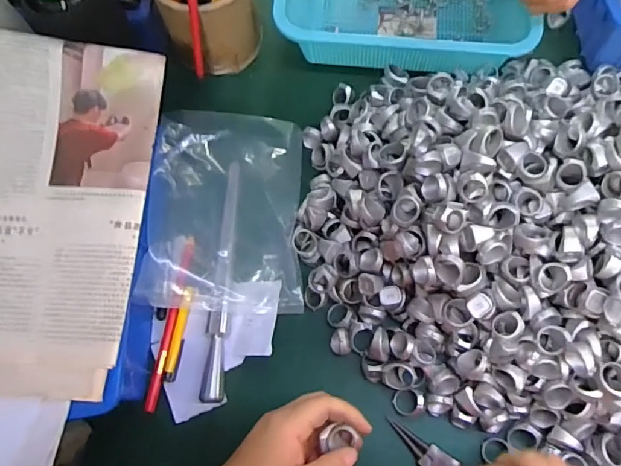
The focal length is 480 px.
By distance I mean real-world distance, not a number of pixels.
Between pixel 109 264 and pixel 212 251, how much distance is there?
10.5cm

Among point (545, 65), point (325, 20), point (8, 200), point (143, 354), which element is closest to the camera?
point (8, 200)

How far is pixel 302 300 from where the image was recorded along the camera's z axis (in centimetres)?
44.6

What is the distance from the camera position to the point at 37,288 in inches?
15.20

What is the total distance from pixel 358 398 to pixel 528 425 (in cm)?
14.8

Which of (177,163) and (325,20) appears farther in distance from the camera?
(325,20)

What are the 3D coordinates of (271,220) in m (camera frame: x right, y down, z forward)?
(-0.036, -0.011, 0.456)

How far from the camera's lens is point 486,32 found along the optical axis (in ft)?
1.79

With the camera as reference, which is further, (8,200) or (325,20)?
(325,20)

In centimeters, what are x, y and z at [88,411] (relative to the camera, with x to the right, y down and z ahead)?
(-16.5, 13.4, 36.0)

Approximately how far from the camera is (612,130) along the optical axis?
395mm

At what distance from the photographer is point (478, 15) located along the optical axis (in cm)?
56.1

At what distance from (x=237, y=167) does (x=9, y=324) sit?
0.795 feet

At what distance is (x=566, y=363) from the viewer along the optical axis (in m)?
0.36

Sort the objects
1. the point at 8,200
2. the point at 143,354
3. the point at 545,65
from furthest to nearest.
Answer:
the point at 545,65 → the point at 143,354 → the point at 8,200

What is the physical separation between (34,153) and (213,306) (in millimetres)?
192

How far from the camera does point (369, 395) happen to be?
417 mm

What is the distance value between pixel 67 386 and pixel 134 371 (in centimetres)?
8.6

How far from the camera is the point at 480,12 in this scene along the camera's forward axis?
56.2 cm

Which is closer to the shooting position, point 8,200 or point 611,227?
point 611,227

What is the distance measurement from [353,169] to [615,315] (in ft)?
0.83

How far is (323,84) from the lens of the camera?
1.928 feet

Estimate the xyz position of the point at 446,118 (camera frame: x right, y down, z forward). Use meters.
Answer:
(0.123, -0.103, 0.430)
